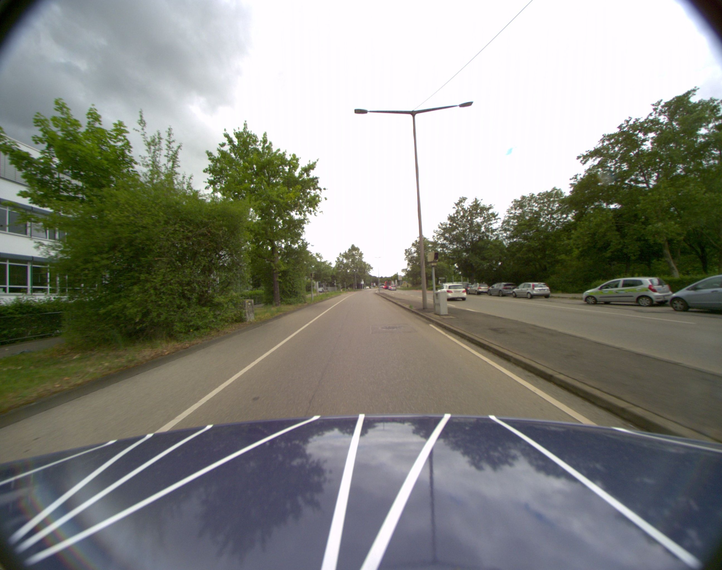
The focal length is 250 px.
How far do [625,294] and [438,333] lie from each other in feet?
43.0

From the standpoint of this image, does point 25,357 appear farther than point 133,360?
Yes

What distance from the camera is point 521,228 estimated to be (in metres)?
35.6

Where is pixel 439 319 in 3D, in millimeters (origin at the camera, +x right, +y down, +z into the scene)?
(3310, 1356, 10914)

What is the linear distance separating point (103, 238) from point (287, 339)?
5059 mm

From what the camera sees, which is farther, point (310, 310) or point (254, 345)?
point (310, 310)

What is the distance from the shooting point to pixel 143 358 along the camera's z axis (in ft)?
19.1

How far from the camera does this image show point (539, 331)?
8789 millimetres

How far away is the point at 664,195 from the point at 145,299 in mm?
37168

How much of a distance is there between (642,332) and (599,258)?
30.6m

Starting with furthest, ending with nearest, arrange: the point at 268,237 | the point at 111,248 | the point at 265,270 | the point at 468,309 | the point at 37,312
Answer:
1. the point at 265,270
2. the point at 268,237
3. the point at 468,309
4. the point at 37,312
5. the point at 111,248

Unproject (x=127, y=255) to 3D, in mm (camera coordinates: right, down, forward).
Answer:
(-5237, -729, 5665)

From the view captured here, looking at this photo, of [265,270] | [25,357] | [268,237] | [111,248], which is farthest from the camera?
[265,270]

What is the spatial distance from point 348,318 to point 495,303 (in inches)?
533

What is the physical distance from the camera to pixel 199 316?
25.7 ft

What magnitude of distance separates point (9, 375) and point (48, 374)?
107cm

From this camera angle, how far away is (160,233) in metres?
6.34

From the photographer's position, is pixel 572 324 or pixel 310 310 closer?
pixel 572 324

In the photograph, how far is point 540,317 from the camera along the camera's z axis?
11932 mm

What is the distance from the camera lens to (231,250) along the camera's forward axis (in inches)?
356

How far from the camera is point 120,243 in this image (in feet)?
17.7

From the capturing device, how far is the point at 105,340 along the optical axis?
5.98 m

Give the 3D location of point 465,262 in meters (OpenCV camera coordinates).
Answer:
(16.95, -4.18, 41.88)
